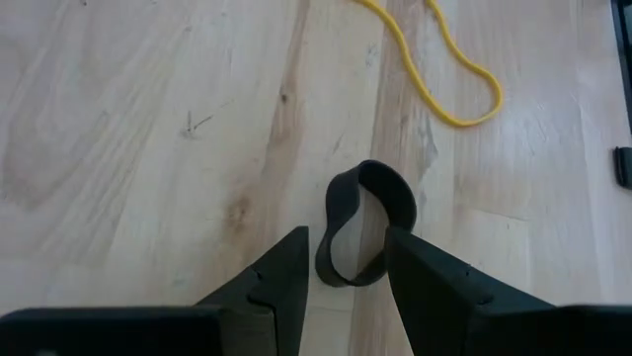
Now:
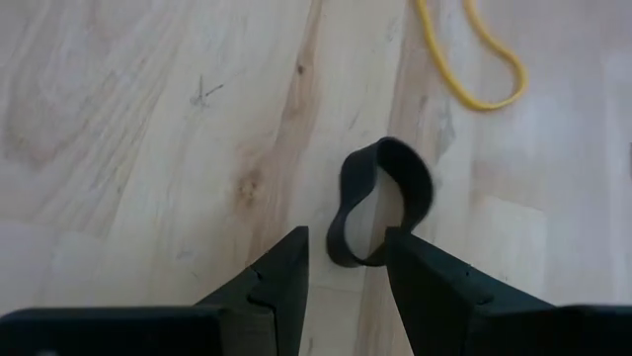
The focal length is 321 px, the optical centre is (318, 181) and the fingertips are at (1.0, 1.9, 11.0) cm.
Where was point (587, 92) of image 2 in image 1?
[563, 104]
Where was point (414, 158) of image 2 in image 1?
[396, 178]
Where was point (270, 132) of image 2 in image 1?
[256, 160]
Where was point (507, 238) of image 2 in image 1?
[493, 249]
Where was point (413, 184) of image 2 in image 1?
[396, 203]
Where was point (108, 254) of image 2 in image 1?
[103, 284]
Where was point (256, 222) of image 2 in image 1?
[246, 246]
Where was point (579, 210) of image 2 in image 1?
[562, 217]
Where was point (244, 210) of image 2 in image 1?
[234, 235]
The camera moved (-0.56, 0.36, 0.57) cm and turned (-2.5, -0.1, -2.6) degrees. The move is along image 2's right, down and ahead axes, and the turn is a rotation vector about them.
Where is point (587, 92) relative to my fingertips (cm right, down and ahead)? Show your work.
In image 1: (563, 104)
Lens distortion: small
With the camera's turn undone = (563, 104) rotated by (2.5, 0.1, 2.6) degrees = (570, 100)
Disparity in x = 570 - 587 = -17 px
Pixels from centre = 570 - 318 = 252 px
Depth = (focal length × move right - pixels from centre × move ahead) / disparity = (321 × (-0.56) - 252 × 0.57) / (-17) = (-179.76 - 143.64) / (-17) = -323.4 / (-17) = 19.0 cm
Right of the camera ≈ 16.1 cm
Down from the camera ≈ -5.4 cm
From the fingertips = (right, down, depth) - fingertips = (16.1, -5.4, 19.0) - (1.0, 1.9, 11.0) = (15.1, -7.3, 8.0) cm
Between the fingers? no
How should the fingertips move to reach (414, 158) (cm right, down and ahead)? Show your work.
In image 1: (396, 178)
Lens distortion: small
With the camera's turn undone = (396, 178) rotated by (2.5, 0.1, 2.6) degrees = (397, 168)
Disparity in x = 397 - 414 = -17 px
Pixels from centre = 397 - 318 = 79 px
Depth = (focal length × move right - pixels from centre × move ahead) / disparity = (321 × (-0.56) - 79 × 0.57) / (-17) = (-179.76 - 45.03) / (-17) = -224.79 / (-17) = 13.2 cm
Right of the camera = (x - centre x) × depth / focal length = (414 - 318) × 13.2 / 321 = 3.9 cm
Down from the camera = (y - centre y) × depth / focal length = (158 - 181) × 13.2 / 321 = -0.9 cm
From the fingertips = (right, down, depth) - fingertips = (3.9, -0.9, 13.2) - (1.0, 1.9, 11.0) = (2.9, -2.8, 2.2) cm
Between the fingers? no
